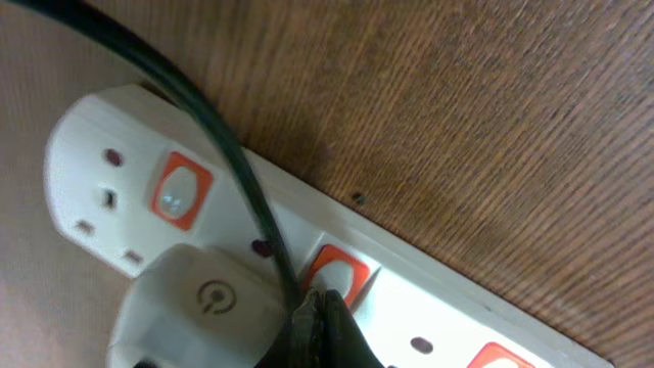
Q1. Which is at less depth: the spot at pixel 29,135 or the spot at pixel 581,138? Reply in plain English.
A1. The spot at pixel 581,138 is the nearer one.

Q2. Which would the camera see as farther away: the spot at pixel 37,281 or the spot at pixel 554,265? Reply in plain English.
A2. The spot at pixel 37,281 lies farther out.

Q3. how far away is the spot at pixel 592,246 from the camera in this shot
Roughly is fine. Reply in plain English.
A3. 0.09 meters or so.

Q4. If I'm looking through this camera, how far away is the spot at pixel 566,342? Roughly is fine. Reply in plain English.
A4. Around 0.10 meters.

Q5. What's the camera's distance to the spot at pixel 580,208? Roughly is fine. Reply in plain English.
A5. It's roughly 0.09 meters from the lens.

